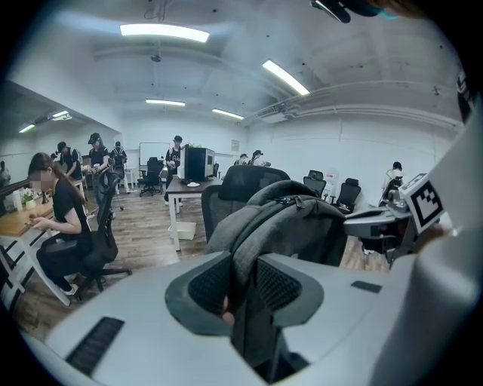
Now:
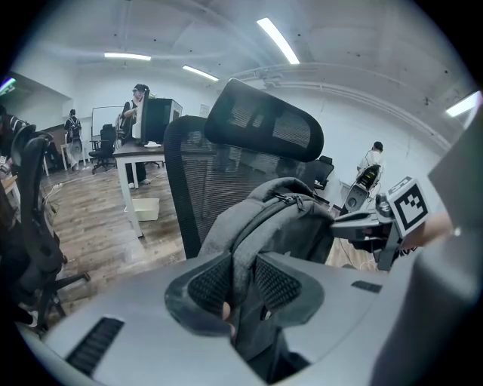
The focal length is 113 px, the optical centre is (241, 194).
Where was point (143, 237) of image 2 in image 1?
[180, 251]
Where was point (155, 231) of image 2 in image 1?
[190, 248]
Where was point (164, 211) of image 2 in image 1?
[199, 233]
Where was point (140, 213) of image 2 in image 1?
[180, 233]
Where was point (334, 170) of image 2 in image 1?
[361, 192]
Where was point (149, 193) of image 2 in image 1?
[188, 218]
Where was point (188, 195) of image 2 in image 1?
[212, 224]
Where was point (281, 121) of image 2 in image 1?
[262, 182]
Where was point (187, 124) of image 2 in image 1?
[212, 190]
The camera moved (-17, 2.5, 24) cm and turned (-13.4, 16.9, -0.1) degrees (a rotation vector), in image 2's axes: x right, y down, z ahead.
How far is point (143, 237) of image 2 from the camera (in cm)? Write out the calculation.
Match in image 1: (180, 251)
Lens distortion: too large to triangulate
Depth ~ 85.5 cm
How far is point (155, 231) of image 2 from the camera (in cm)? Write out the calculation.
Match in image 1: (190, 248)
Lens distortion: too large to triangulate
Depth ~ 95.6 cm
